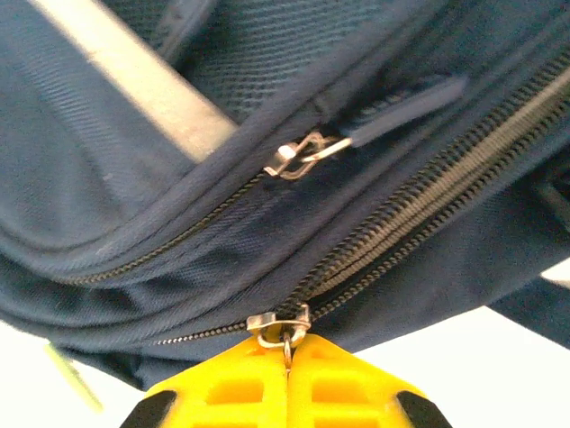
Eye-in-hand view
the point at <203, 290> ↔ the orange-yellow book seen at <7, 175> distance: no orange-yellow book in view
the backpack seen at <179, 215> z-depth: 7.9 centimeters
the point at <458, 123> camera depth: 7.9 centimeters
